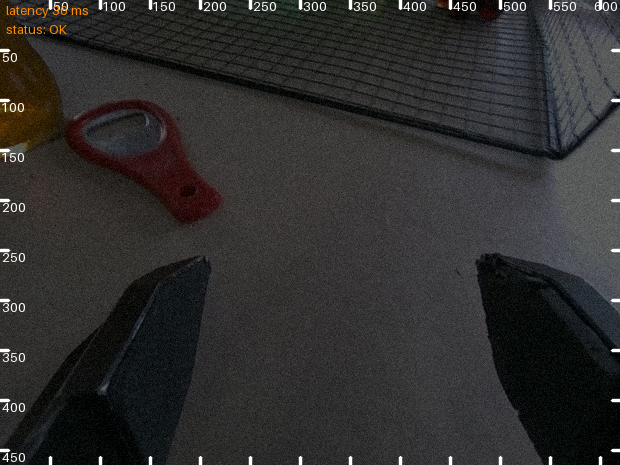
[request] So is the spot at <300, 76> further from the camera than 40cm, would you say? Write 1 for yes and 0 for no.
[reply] 0
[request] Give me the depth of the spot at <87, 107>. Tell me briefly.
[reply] 19.7cm or so.
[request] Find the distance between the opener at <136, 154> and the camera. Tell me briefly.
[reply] Close to 17.0cm.
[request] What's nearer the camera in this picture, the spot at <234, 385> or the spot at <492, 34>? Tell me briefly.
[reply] Closer: the spot at <234, 385>
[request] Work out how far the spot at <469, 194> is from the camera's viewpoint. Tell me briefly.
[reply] Around 17.0cm.
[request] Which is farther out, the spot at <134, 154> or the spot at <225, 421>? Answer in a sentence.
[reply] The spot at <134, 154> lies farther out.
